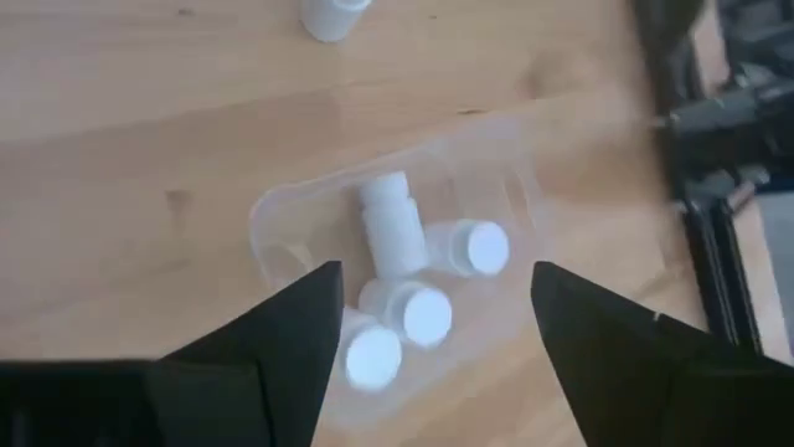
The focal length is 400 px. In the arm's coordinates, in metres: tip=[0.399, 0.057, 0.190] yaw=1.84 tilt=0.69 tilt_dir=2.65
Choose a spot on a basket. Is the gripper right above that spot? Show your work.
Basket: at (267, 212)
Going straight down, the gripper lands at: (270, 275)
Gap right in the image ≈ -0.005 m
Gap up in the image ≈ 0.044 m
Image right, in the arm's axes = (cos(yaw), sin(yaw)) = (cos(1.84), sin(1.84)) = (-0.266, 0.964)
Image up, in the arm's axes = (-sin(yaw), cos(yaw)) = (-0.964, -0.266)
Move = gap right · image right + gap up · image up = -0.005 · (-0.266, 0.964) + 0.044 · (-0.964, -0.266) = (-0.041, -0.017) m
Goal = tip + move = (0.399, 0.057) + (-0.041, -0.017) = (0.358, 0.040) m
Length of the move = √((-0.041)² + (-0.017)²) = 0.044 m
Lined up (within 0.02 m)? 0.044 ≥ 0.02, so no
